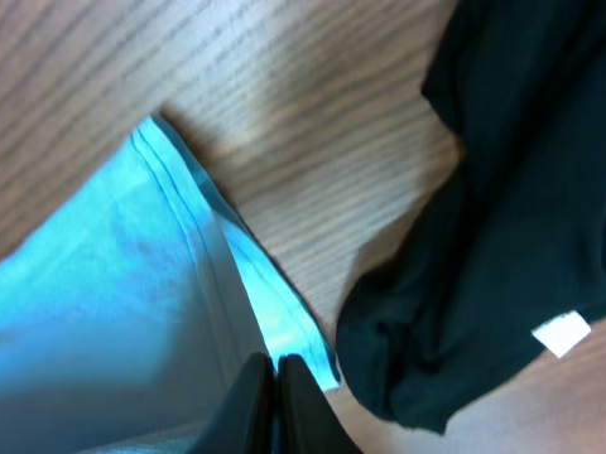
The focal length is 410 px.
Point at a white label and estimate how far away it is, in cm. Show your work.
Location: (564, 329)
Edge pixels: (545, 345), (580, 315)
Size in pixels = sqrt((580 - 545)^2 + (345 - 315)^2) = 46 px
True size: about 2.6 cm
Depth = focal length * true size / size in pixels = 410 * 2.6 / 46 = 23.2 cm
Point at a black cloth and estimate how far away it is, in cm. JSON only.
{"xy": [546, 235], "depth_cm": 17.0}
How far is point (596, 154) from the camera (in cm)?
15.5
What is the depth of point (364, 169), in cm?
21.5
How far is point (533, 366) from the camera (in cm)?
27.5
